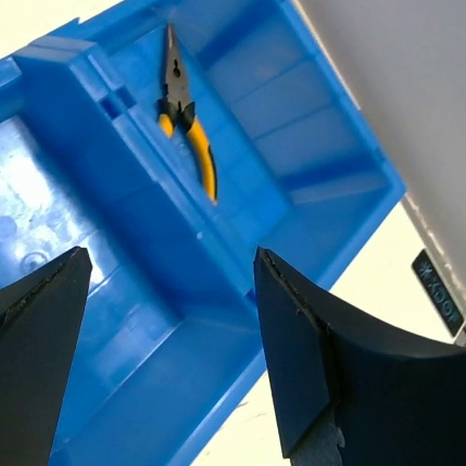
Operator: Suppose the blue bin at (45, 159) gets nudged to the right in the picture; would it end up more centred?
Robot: yes
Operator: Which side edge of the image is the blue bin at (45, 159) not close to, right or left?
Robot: right
